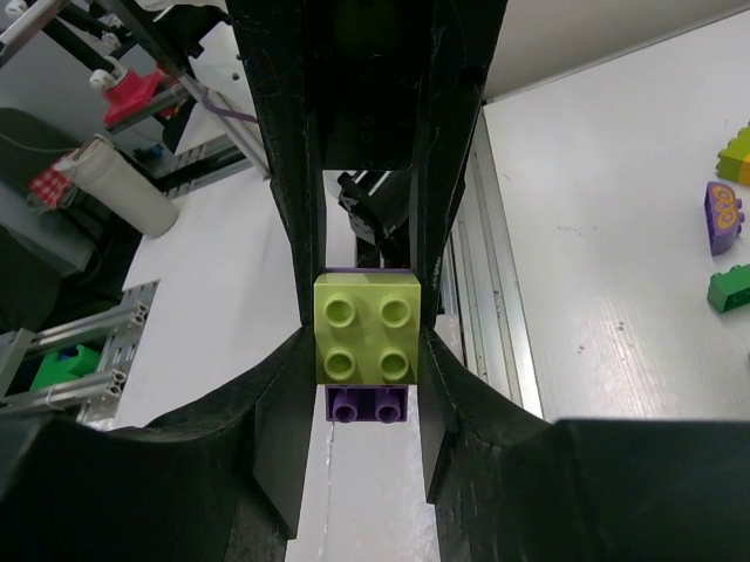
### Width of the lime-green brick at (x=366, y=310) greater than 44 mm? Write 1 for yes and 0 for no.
0

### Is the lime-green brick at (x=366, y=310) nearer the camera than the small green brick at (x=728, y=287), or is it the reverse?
The lime-green brick

